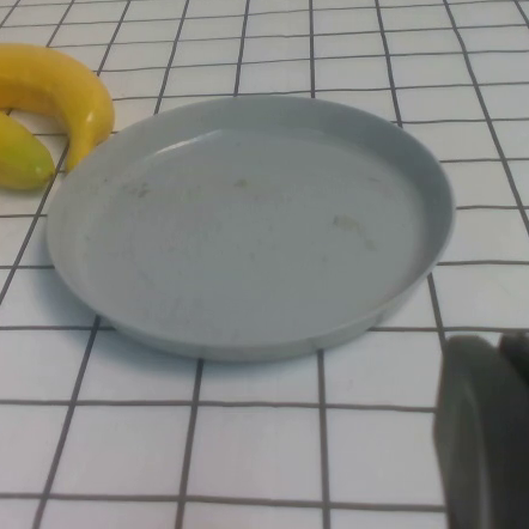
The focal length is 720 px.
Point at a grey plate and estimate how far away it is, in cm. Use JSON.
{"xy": [237, 229], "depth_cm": 35.3}
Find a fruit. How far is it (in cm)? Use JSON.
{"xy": [26, 77], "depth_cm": 42.9}
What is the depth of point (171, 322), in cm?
31.1
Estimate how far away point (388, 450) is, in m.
0.258
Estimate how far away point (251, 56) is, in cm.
49.3
